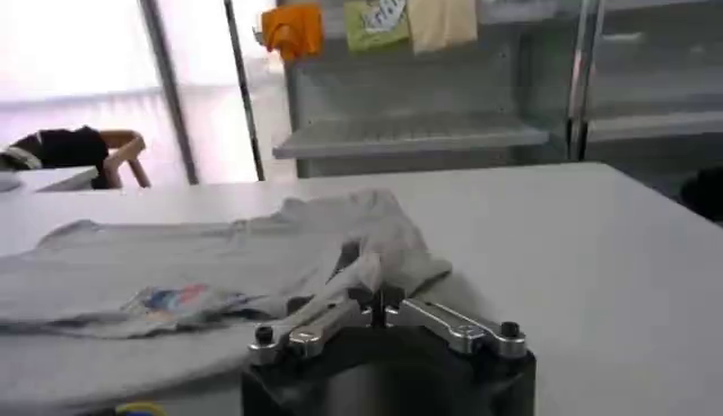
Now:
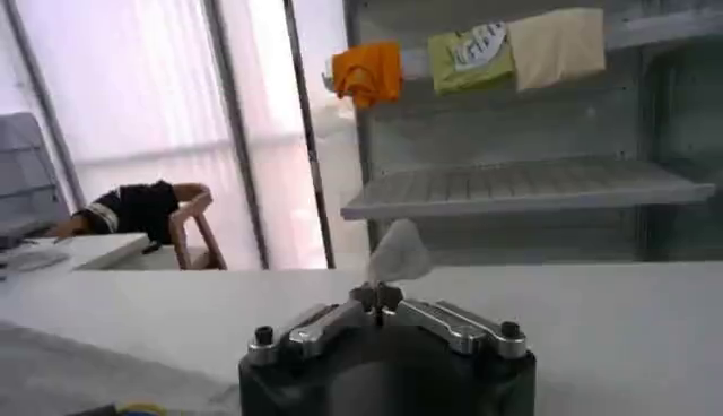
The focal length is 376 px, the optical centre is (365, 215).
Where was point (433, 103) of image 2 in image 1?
[349, 60]
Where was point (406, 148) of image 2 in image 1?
[329, 99]
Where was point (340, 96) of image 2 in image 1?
[270, 50]
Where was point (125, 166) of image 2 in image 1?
[40, 111]
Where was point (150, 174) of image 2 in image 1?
[73, 118]
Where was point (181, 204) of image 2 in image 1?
[111, 151]
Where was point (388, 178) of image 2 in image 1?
[313, 125]
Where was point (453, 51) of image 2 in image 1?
[364, 16]
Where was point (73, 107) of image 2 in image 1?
out of view
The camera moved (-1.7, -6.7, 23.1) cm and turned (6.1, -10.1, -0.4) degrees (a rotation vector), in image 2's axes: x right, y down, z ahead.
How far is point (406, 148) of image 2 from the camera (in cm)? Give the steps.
Match in image 1: (329, 99)
Lens distortion: small
Corrected for the turn = (329, 99) rotated by (-6.1, 10.1, 0.4) degrees = (396, 142)
Disparity in x = 396 - 406 = -10 px
Pixels from centre = 396 - 365 = 31 px
Depth = (focal length * move right - pixels from centre * move ahead) / disparity = (376 * (-1.7) - 31 * 23.1) / (-10) = (-639.2 - 716.1) / (-10) = -1355.3 / (-10) = 135.5 cm
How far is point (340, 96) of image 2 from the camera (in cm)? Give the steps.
Match in image 1: (270, 50)
Lens distortion: small
Corrected for the turn = (270, 50) rotated by (-6.1, 10.1, 0.4) degrees = (341, 99)
Disparity in y = 99 - 96 = 3 px, too small to triangulate
Estimated depth: about 101.1 cm
